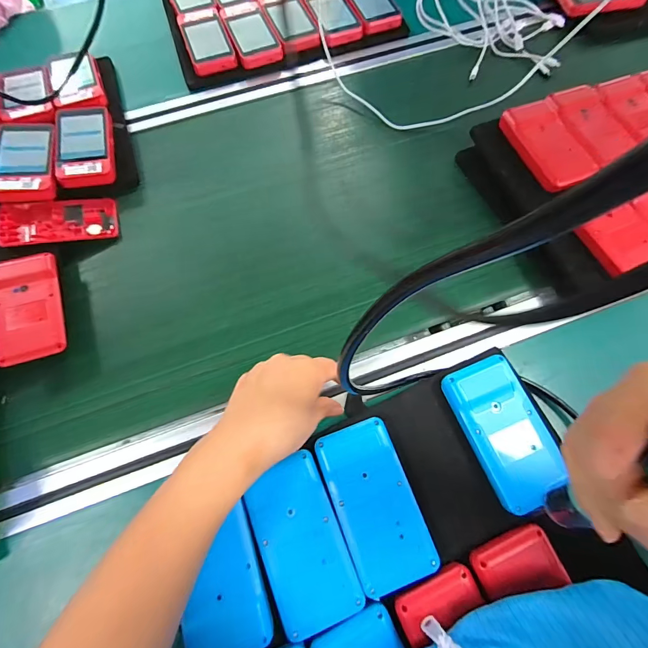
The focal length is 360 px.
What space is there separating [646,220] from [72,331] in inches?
25.17

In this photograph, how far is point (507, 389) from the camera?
0.315 metres

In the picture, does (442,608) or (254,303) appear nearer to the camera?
(442,608)

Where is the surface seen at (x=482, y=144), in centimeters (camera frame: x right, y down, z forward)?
(20.2, -22.8, 45.9)

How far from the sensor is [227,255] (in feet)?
1.519

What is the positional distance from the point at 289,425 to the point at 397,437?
118mm

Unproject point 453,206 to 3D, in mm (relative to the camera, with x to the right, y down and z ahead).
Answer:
(163, -148, 456)

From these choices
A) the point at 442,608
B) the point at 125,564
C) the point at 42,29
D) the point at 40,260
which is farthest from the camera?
the point at 42,29

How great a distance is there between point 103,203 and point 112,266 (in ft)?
0.274

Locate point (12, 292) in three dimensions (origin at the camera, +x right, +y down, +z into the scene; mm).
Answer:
(-329, -33, 382)

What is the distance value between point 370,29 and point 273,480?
0.645 meters

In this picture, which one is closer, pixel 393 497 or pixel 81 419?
pixel 393 497

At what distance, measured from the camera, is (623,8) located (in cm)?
57.7

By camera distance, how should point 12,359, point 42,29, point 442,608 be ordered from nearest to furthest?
point 442,608, point 12,359, point 42,29

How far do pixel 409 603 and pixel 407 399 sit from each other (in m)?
0.152

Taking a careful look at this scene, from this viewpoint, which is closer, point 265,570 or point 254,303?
point 265,570

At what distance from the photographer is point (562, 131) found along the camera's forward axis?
431mm

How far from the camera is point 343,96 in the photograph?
0.516m

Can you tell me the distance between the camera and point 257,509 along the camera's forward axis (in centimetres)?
28.8

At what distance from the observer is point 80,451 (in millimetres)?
366

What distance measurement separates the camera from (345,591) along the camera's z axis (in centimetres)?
27.0

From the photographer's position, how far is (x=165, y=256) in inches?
17.88

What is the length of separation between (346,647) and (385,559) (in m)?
0.061
